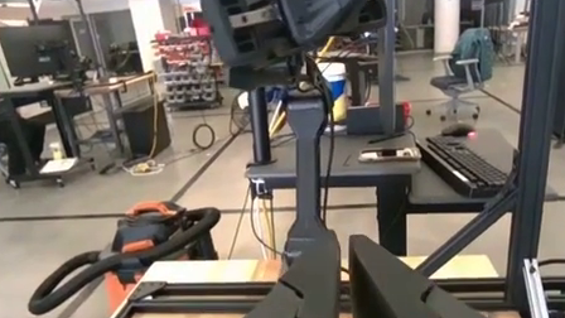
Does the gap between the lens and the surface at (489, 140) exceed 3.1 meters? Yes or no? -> No
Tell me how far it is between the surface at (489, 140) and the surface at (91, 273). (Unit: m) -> 1.646
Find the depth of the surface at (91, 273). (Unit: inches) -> 69.0
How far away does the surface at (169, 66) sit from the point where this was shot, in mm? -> 5273
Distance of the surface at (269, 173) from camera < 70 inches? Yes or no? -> Yes
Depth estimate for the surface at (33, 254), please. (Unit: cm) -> 288.3
